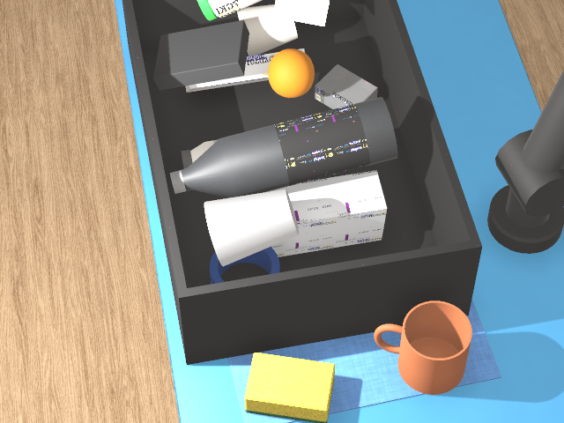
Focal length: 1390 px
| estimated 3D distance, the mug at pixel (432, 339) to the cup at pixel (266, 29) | 1.8 ft. |
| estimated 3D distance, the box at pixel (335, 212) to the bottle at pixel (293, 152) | 0.4 ft. |
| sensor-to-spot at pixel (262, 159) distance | 6.2 ft. |
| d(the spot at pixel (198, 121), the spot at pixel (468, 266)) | 1.7 ft. |
